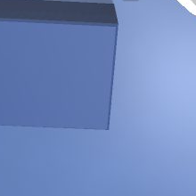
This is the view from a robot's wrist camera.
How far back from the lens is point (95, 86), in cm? Depth: 14.8 cm.
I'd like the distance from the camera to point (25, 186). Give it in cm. Approximately 21.3 cm.
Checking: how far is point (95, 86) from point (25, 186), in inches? roughly 3.7 in
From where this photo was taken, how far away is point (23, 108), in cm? Around 15.3 cm.
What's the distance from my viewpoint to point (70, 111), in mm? It's 154 mm away.
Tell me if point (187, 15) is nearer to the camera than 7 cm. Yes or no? no
